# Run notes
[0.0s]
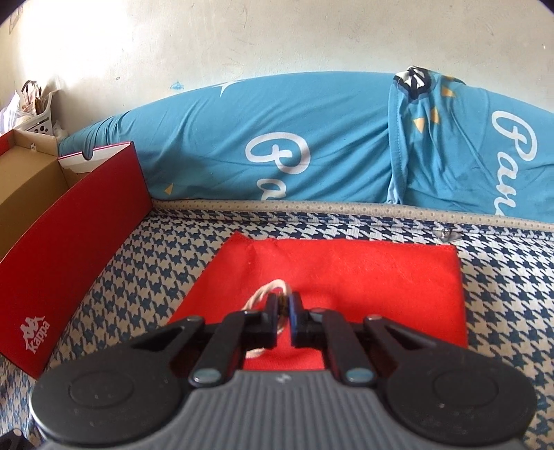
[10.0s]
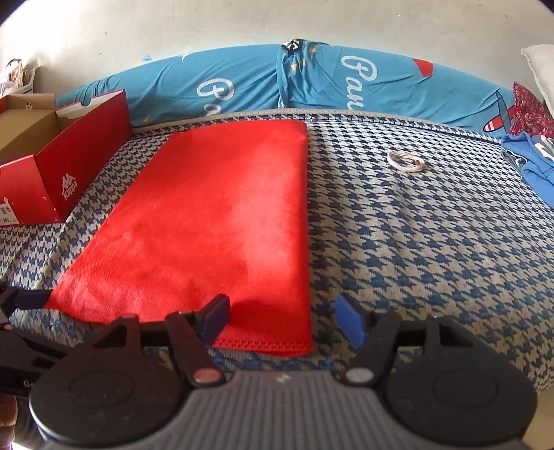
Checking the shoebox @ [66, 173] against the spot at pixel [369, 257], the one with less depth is the spot at pixel [369, 257].
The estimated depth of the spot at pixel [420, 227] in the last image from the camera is 25.1 centimetres.
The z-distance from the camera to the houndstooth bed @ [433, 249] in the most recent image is 22.3 centimetres.
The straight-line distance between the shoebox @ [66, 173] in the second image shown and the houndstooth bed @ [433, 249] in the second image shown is 49.4 centimetres.
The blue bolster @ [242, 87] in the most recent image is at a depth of 47.6 centimetres.
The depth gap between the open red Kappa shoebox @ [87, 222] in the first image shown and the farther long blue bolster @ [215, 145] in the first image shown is 7.6 centimetres.
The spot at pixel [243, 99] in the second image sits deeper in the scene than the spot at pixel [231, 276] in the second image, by 29.7 centimetres.
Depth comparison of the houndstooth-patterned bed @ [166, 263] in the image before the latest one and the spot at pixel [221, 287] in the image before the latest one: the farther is the houndstooth-patterned bed @ [166, 263] in the image before the latest one.
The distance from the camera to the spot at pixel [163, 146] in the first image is 34.3 centimetres.
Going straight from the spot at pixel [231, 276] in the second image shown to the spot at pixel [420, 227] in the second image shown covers 20.1 centimetres.
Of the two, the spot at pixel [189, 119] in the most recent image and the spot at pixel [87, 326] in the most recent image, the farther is the spot at pixel [189, 119] in the most recent image.
